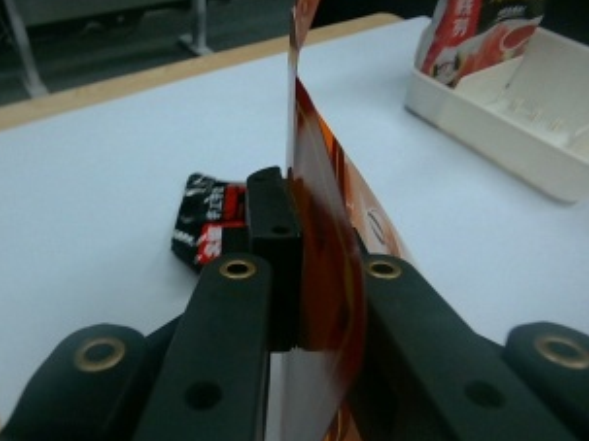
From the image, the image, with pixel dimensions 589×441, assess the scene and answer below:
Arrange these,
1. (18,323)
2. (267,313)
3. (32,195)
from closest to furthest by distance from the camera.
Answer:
(267,313) < (18,323) < (32,195)

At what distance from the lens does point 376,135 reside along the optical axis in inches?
18.45

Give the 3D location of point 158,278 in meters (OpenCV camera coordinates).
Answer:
(-0.097, 0.041, 0.291)

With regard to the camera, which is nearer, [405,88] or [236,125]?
[236,125]

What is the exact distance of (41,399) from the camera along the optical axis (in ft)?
0.161

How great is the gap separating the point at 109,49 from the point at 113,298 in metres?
1.986

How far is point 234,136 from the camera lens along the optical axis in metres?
0.428

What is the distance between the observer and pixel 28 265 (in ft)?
0.918

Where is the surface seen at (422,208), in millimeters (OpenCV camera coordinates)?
(115, -10, 393)

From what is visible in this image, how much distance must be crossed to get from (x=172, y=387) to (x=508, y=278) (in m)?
0.349

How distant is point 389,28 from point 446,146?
0.336m

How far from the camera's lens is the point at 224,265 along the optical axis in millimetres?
78

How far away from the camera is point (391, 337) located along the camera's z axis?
0.206 ft

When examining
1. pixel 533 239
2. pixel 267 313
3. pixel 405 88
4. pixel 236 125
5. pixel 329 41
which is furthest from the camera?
pixel 329 41

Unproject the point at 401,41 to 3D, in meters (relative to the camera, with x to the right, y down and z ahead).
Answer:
(0.165, -0.279, 0.675)

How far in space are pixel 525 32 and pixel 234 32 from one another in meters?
1.931

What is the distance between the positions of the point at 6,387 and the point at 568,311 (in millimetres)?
385

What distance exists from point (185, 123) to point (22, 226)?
0.192m

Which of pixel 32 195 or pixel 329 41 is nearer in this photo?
pixel 32 195

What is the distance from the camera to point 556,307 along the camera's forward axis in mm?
333

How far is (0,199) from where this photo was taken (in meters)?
0.318

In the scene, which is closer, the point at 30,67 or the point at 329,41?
the point at 329,41

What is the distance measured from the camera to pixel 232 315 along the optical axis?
65mm
